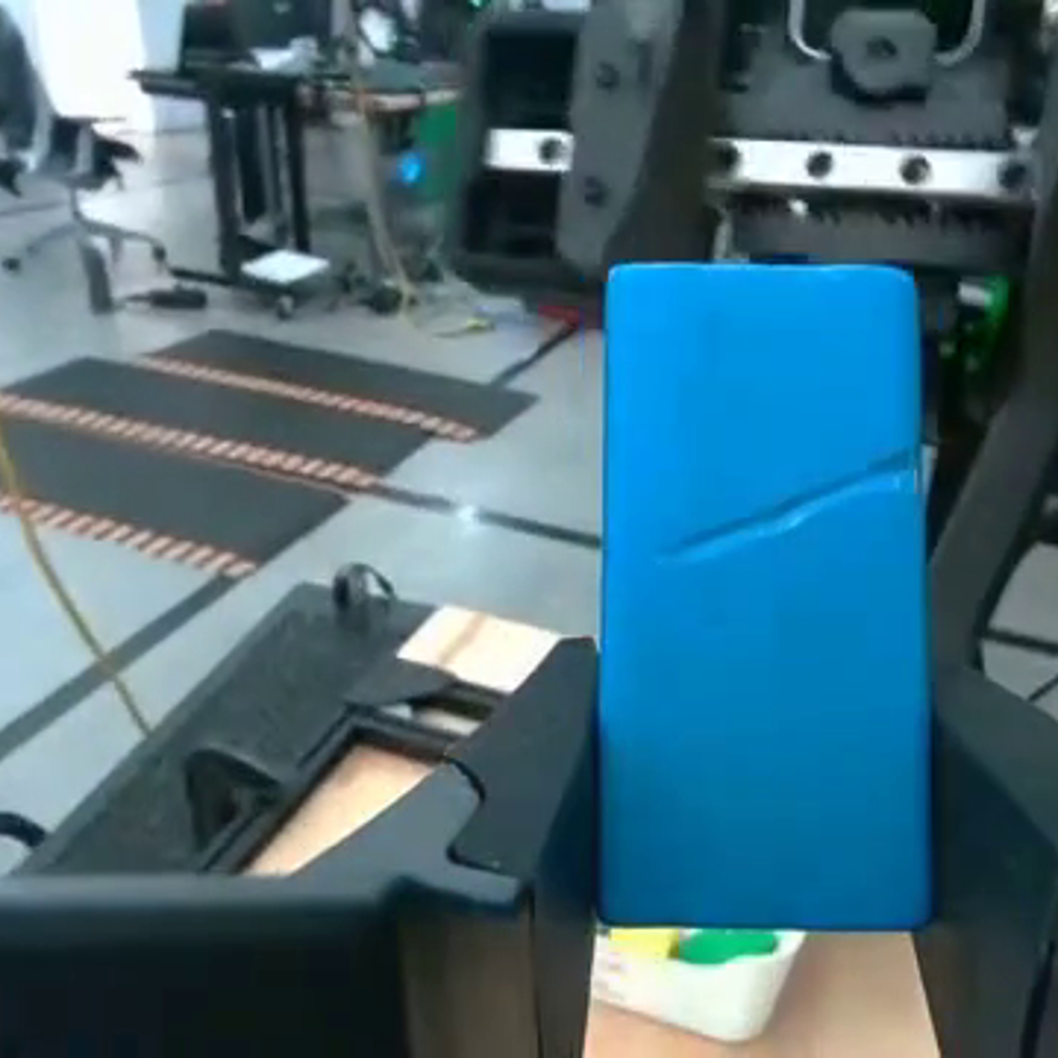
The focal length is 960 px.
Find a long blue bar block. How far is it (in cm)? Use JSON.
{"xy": [765, 592], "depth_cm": 8.7}
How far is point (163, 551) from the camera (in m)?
2.447
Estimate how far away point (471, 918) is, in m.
0.052
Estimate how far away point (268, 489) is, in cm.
277.2
